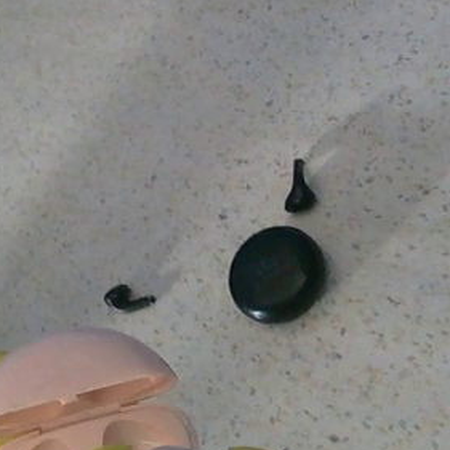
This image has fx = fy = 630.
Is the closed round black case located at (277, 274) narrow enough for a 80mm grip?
yes
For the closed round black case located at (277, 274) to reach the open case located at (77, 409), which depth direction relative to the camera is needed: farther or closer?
closer
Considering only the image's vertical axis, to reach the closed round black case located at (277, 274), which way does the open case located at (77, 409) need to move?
up
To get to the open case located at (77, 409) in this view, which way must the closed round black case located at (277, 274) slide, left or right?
left
